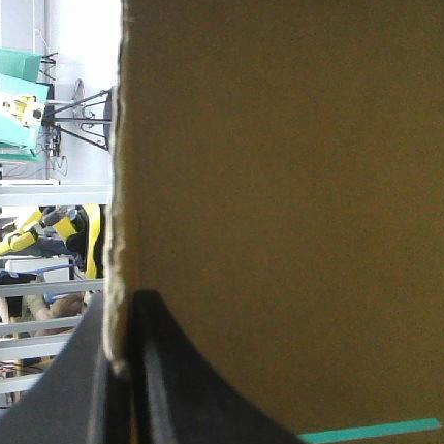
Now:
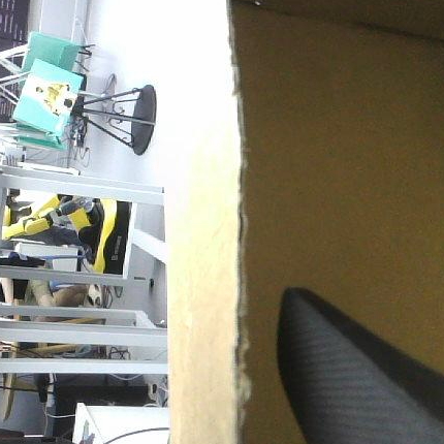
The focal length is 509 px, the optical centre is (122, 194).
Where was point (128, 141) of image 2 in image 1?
[102, 144]
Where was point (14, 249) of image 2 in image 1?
[5, 267]
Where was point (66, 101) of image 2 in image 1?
[35, 113]
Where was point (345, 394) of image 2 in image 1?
on the gripper
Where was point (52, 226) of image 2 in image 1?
[38, 239]
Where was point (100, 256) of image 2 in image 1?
[91, 262]
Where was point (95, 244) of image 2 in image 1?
[84, 250]
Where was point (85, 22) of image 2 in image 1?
[44, 31]
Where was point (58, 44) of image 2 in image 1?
[19, 57]
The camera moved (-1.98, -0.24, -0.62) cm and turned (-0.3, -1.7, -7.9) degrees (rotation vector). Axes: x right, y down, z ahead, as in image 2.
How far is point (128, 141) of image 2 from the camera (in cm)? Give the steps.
Same point in image 1: (102, 144)
Lens distortion: small
Without the rotation = (102, 144) rotated by (0.3, 1.7, 7.9) degrees = (124, 140)
Disparity in x = 124 - 128 = -4 px, too small to triangulate
Estimated depth ≈ 432.7 cm
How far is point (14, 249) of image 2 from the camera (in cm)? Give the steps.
Same point in image 1: (5, 267)
Lens distortion: small
Without the rotation = (5, 267) rotated by (0.3, 1.7, 7.9) degrees = (12, 248)
Disparity in x = 12 - 14 = -2 px, too small to triangulate
Estimated depth ≈ 349.4 cm
